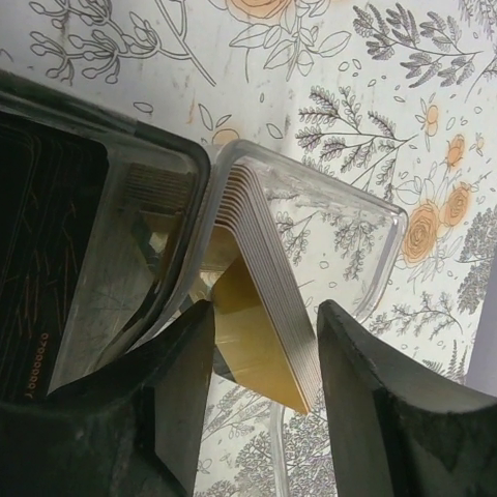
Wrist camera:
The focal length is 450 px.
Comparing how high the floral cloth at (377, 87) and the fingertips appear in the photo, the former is higher.
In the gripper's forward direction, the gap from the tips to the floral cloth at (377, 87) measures 12 cm.
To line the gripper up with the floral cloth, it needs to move 5 cm to the right.
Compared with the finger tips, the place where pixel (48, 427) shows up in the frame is lower.
